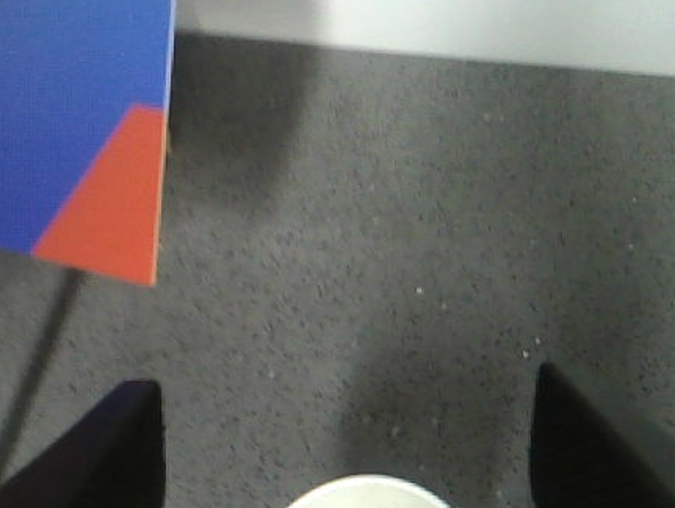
Q: What's the depth to the point at (381, 29)?
A: Roughly 0.524 m
Q: I'm trying to figure out if the point at (124, 22) or the point at (207, 435) is closer to the camera. Which?
A: The point at (124, 22)
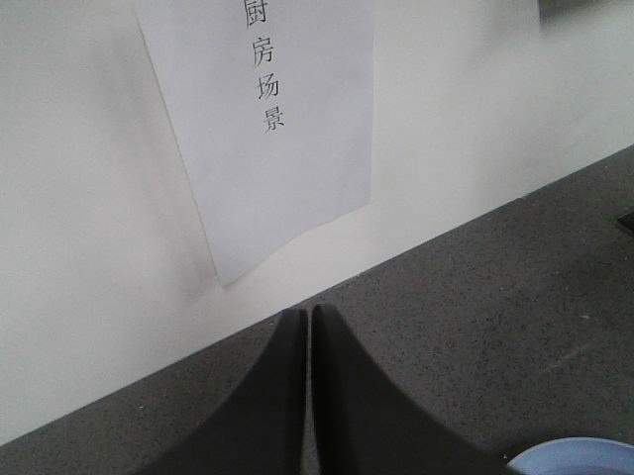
Q: What's the depth to the point at (266, 234)?
A: Roughly 0.524 m
Q: I'm trying to figure out if the paper sheet located at (268, 128) or the point at (374, 335) is closer to the camera. Which?
A: The paper sheet located at (268, 128)
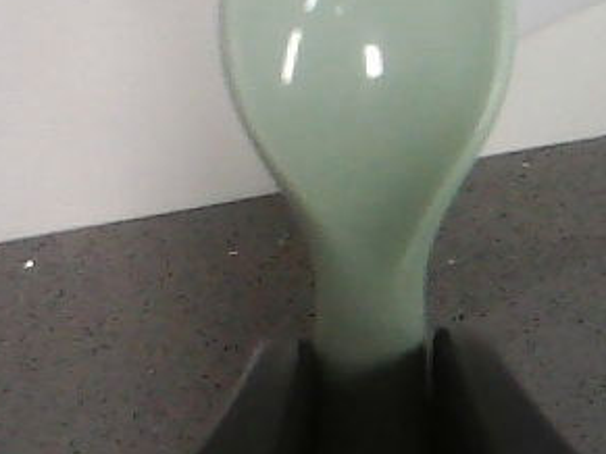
Q: What's the depth to the point at (584, 123)?
A: Roughly 0.579 m
Q: I'm trying to figure out if the point at (494, 175) or the small pale mint-green plastic spoon located at (369, 3) is closer to the camera. Which?
A: The small pale mint-green plastic spoon located at (369, 3)
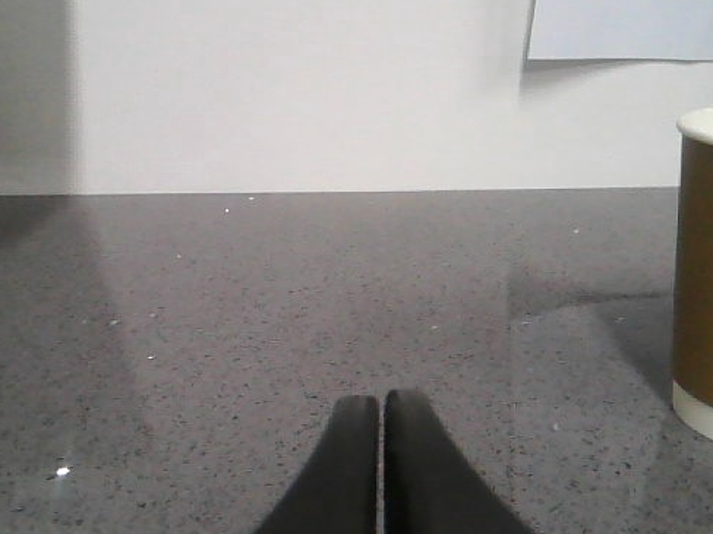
Q: What's the depth to the desk located at (218, 379)?
A: Roughly 0.341 m
Q: I'm trying to figure out if the point at (647, 300) or the point at (305, 56) is closer to the camera. Which?
A: The point at (647, 300)
